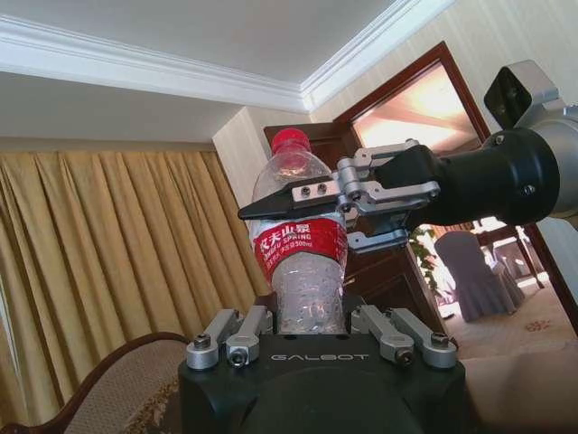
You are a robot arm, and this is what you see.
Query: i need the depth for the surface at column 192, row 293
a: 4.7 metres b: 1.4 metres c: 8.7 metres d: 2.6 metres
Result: d
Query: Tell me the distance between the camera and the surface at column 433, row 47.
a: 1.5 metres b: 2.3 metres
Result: b
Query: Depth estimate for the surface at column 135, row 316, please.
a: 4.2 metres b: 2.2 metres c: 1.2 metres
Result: b
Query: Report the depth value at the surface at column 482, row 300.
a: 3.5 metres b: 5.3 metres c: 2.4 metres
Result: c
